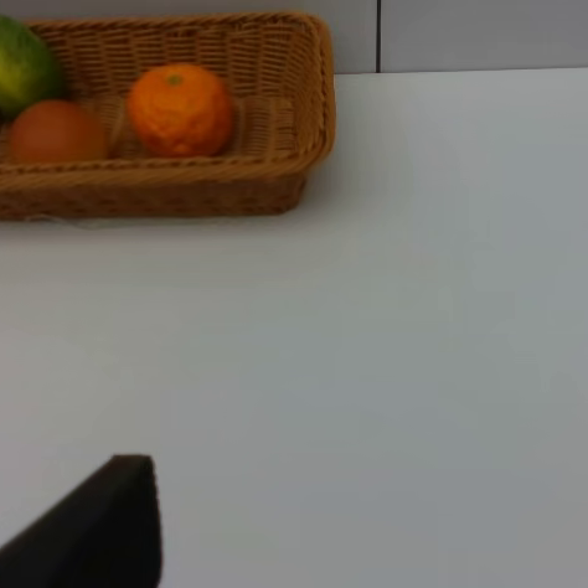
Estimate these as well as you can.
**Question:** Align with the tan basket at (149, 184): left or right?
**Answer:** left

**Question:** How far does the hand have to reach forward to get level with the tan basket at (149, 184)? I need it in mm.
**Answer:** around 382 mm

